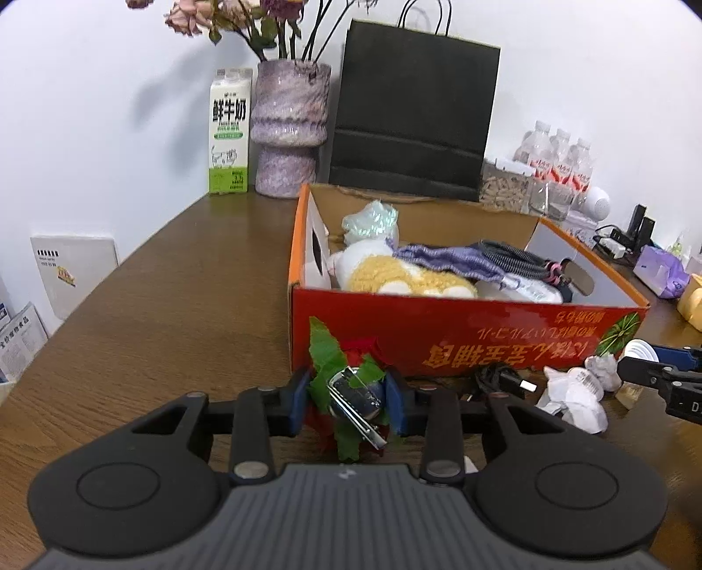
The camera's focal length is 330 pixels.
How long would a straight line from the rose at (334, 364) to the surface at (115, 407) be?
155 millimetres
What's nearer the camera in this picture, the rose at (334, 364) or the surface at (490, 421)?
the surface at (490, 421)
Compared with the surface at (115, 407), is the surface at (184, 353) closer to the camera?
no
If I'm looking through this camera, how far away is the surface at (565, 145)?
542 millimetres
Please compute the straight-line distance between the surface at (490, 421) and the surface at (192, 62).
762 millimetres
